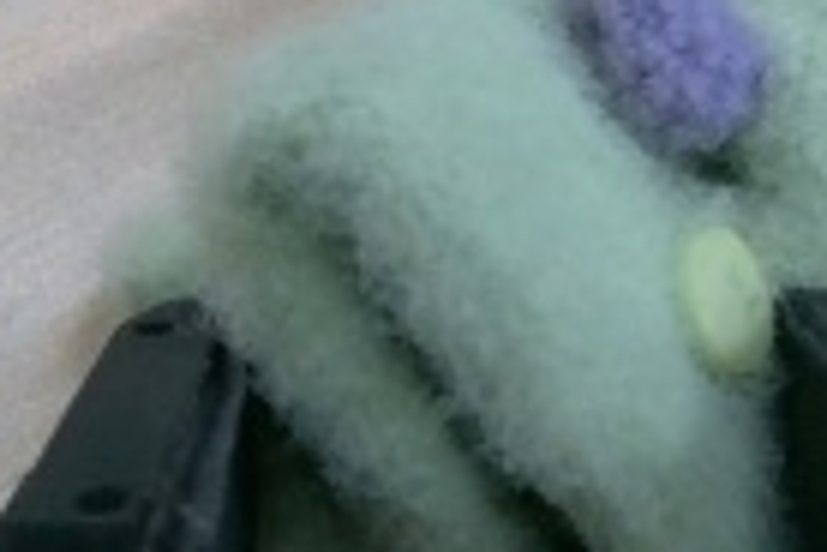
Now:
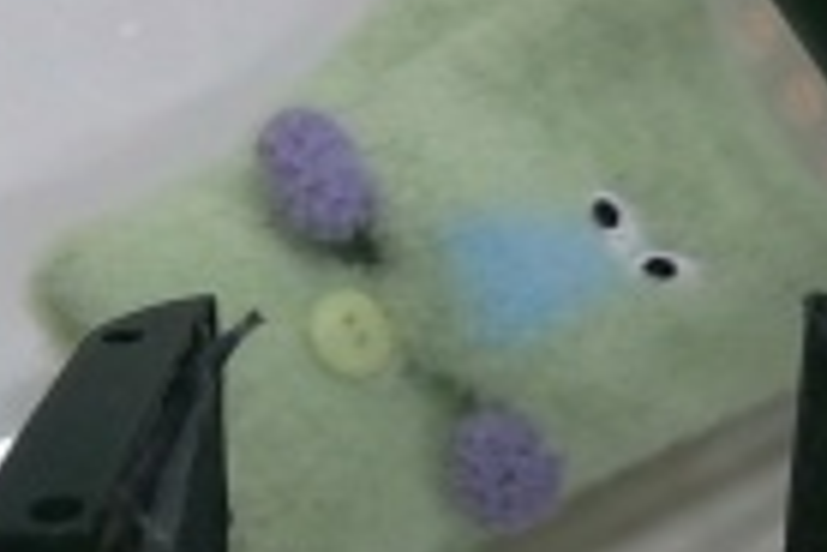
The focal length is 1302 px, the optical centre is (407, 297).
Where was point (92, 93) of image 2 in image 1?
out of view
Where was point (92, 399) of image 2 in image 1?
on the gripper
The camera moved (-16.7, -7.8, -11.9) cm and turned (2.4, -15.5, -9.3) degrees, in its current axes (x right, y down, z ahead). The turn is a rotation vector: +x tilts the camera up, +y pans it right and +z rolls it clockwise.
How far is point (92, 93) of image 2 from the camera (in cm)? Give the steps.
Same point in image 1: out of view, so can't triangulate
Depth: about 21.4 cm
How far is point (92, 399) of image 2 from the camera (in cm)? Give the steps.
Same point in image 1: it moves with the camera, so can't triangulate
Depth: about 8.4 cm
